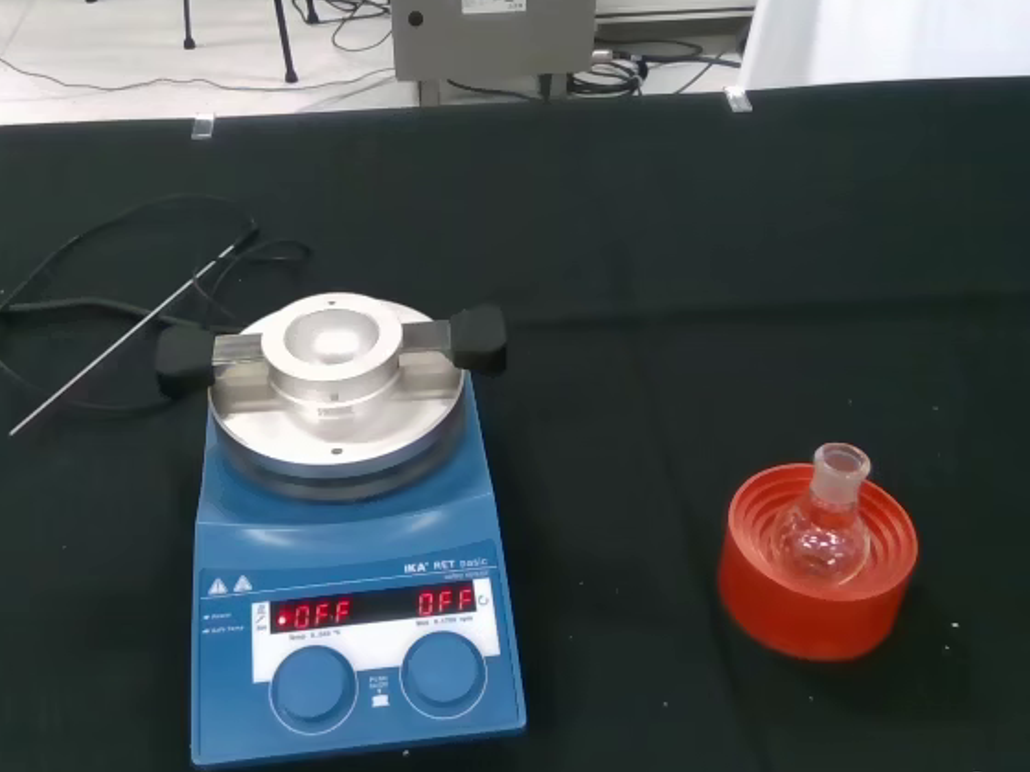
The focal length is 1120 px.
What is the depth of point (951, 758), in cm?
54.3
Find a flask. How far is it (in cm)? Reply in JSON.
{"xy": [826, 526], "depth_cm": 57.6}
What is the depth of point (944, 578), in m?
0.625
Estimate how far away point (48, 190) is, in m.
0.967
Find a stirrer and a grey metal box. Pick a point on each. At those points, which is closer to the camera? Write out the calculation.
Stirrer: pixel (352, 550), depth ≈ 57.5 cm
Grey metal box: pixel (492, 2), depth ≈ 229.3 cm
Compare the depths: 57.5 < 229.3
Closer: stirrer
